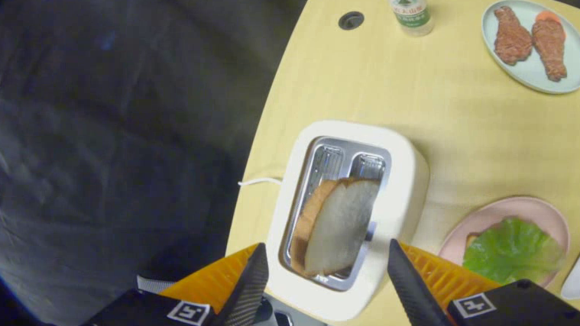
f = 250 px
<question>Estimate depth: the point at (x=274, y=248). Reply in plain English.</question>
<answer>Somewhere near 24.0cm.</answer>
<question>Estimate depth: the point at (x=290, y=227). Reply in plain English.</question>
<answer>Somewhere near 24.0cm.</answer>
<question>Estimate depth: the point at (x=330, y=295). Reply in plain English.</question>
<answer>Somewhere near 19.9cm.</answer>
<question>Estimate depth: the point at (x=149, y=234). Reply in plain English.</question>
<answer>Somewhere near 68.5cm.</answer>
